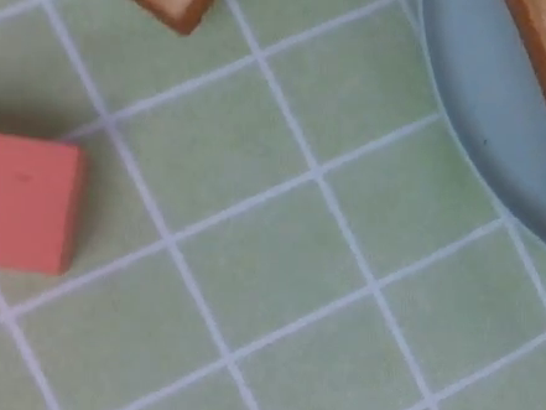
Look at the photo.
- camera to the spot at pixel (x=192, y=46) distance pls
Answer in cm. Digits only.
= 33.9
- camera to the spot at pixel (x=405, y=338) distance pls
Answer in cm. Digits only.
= 34.2
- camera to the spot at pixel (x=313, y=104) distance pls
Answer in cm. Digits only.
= 34.3
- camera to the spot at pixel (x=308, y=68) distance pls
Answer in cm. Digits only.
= 34.3
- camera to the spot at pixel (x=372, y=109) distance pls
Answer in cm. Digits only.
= 34.5
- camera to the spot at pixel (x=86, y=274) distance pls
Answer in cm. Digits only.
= 33.3
